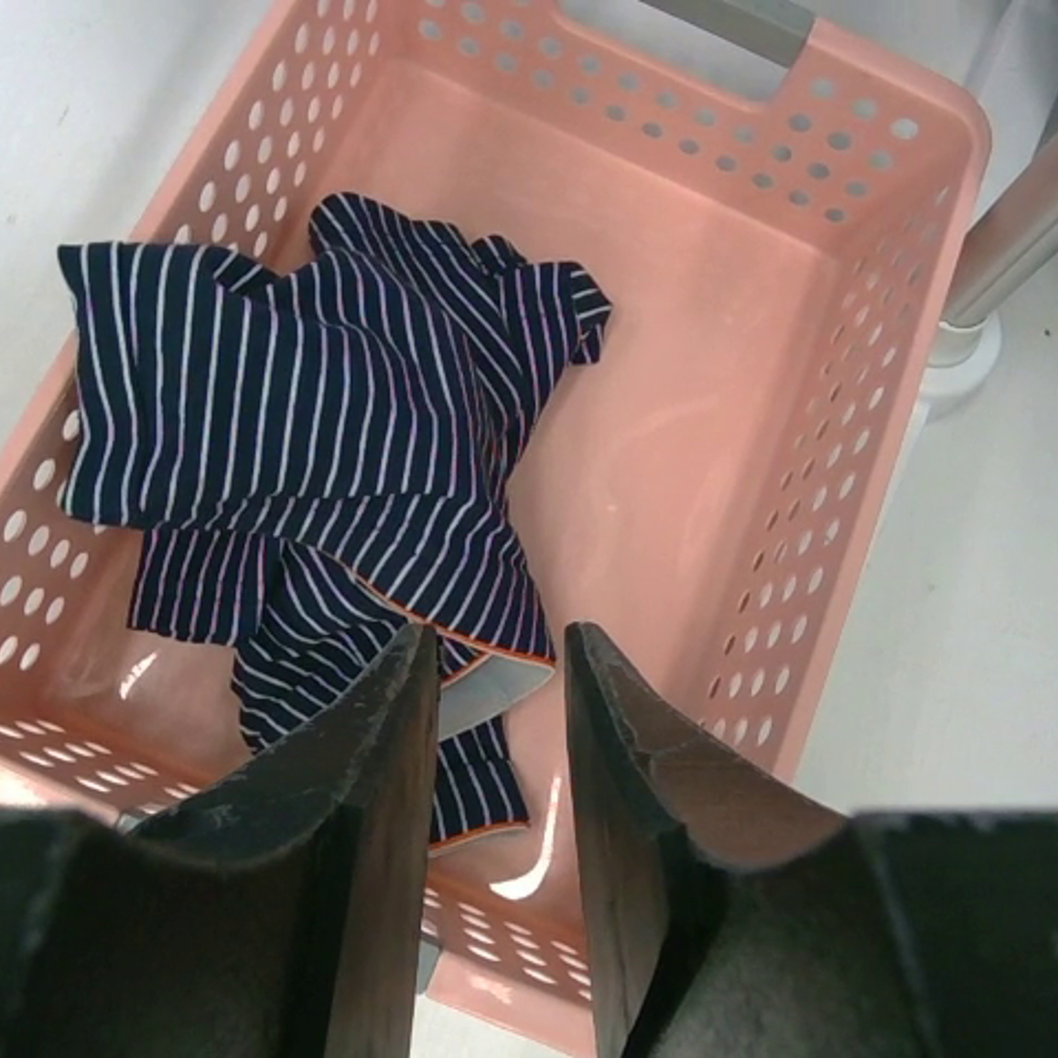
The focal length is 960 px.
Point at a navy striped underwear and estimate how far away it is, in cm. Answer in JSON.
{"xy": [309, 402], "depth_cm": 23.3}
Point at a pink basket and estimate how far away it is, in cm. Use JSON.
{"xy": [763, 219], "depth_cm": 36.2}
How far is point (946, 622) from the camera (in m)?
0.343
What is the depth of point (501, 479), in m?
0.280
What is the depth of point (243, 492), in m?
0.239
